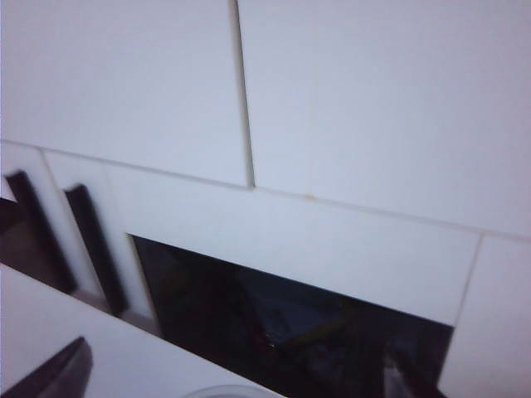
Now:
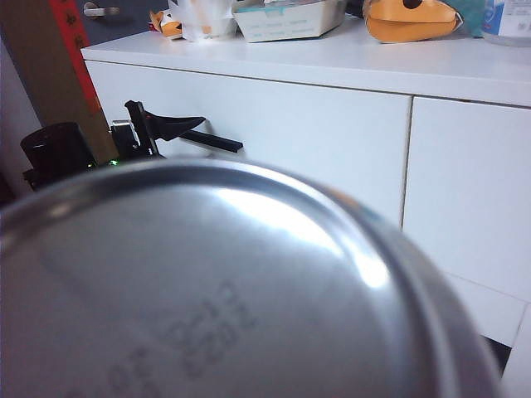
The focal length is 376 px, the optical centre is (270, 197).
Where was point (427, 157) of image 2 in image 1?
out of view
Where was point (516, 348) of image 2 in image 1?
[458, 324]
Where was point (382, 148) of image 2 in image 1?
out of view
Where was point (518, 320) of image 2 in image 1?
[460, 269]
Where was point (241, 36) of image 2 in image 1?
out of view
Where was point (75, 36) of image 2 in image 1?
out of view
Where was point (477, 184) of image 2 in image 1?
out of view
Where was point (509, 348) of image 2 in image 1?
[446, 326]
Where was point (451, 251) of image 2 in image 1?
[333, 152]
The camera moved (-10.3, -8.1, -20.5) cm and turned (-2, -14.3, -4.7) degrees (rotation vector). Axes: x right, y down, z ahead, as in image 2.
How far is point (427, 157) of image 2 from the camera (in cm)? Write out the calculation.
Same point in image 1: out of view, so can't triangulate
Estimated depth: about 35.2 cm
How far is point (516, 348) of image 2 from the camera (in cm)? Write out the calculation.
Same point in image 1: (458, 324)
Lens distortion: small
Corrected for the turn = (458, 324) rotated by (2, 14.3, 4.7) degrees = (578, 352)
Parallax in x = 578 - 516 = 62 px
Pixels from centre = 578 - 270 = 308 px
Depth = (focal length * move right - pixels from centre * move ahead) / parallax = (376 * (-10.3) - 308 * (-20.5)) / 62 = (-3872.8 - (-6314)) / 62 = 2441.2 / 62 = 39.4 cm
